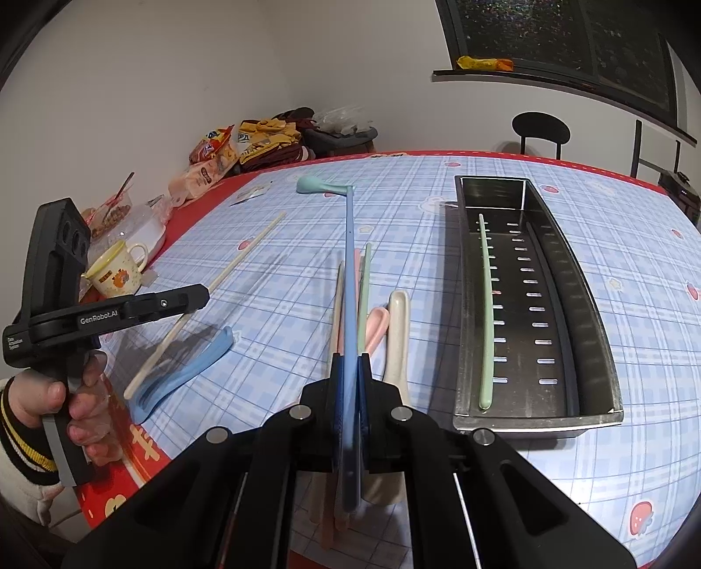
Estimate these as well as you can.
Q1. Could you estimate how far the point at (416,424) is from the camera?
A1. The point at (416,424) sits about 73 mm away.

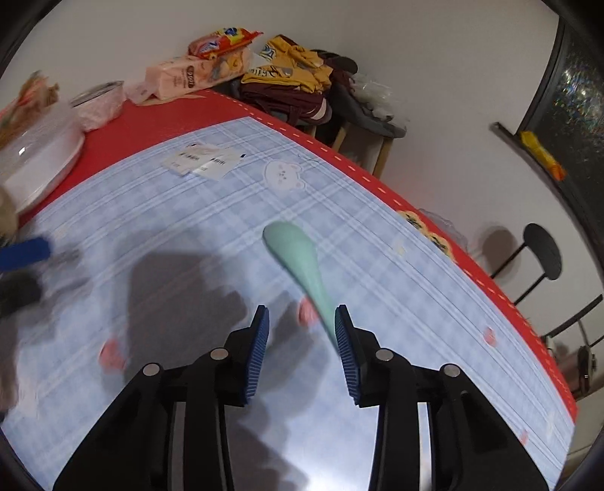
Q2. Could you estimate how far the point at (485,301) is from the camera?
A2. The point at (485,301) sits about 227 mm away.

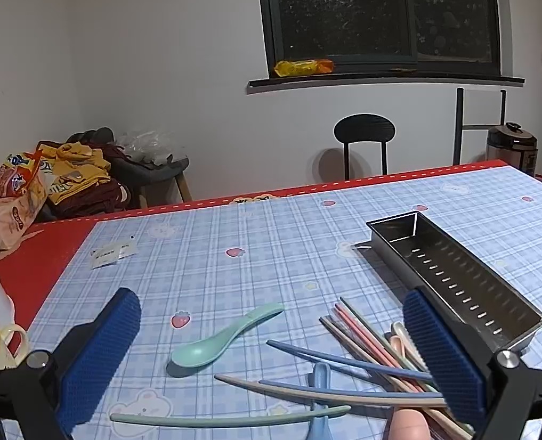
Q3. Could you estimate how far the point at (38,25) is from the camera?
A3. The point at (38,25) sits about 801 mm away.

